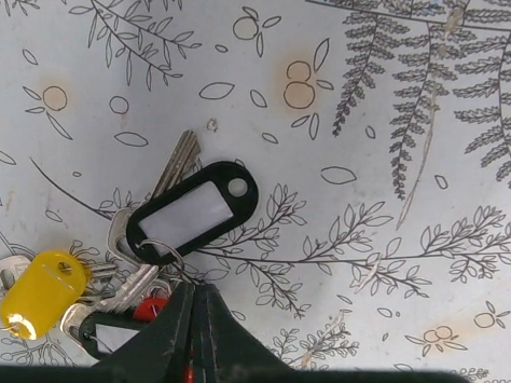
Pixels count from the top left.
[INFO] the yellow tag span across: 0.02 m
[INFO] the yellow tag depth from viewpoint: 0.16 m
